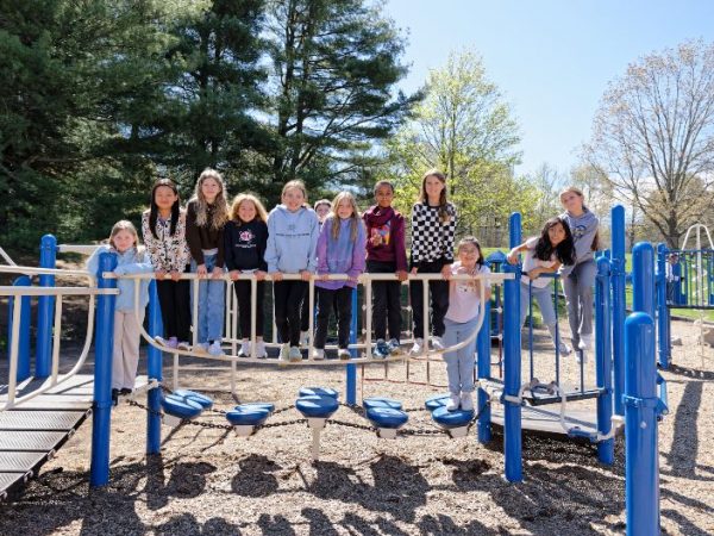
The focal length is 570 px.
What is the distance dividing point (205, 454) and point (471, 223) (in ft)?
61.0

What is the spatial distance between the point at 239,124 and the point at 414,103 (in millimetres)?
6111

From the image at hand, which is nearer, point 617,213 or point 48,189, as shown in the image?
point 617,213

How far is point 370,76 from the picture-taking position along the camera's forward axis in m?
17.6

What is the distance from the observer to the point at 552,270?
4.97m

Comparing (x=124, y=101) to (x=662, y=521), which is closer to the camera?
(x=662, y=521)

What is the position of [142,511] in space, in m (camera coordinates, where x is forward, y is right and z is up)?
(3.83, -1.43, -1.62)

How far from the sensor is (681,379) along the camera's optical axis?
30.3 ft

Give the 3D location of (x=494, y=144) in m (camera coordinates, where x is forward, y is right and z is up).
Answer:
(22.08, 5.28, 4.73)

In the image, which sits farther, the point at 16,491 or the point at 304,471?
the point at 304,471

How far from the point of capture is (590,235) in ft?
16.9

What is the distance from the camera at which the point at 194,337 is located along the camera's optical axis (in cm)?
458

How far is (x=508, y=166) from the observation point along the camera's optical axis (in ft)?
72.9

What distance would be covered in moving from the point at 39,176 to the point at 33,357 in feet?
13.0

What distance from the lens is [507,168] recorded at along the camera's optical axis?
880 inches

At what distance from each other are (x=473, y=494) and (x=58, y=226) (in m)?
11.1

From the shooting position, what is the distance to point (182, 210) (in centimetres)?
489

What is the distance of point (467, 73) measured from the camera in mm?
21906

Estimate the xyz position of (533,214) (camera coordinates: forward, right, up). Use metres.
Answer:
(25.44, 7.82, 2.34)

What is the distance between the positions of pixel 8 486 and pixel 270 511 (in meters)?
1.57

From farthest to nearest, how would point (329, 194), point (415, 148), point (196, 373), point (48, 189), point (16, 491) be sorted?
point (415, 148)
point (329, 194)
point (48, 189)
point (196, 373)
point (16, 491)

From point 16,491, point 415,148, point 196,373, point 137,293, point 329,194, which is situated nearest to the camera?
point 16,491

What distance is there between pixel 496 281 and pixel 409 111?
47.7ft
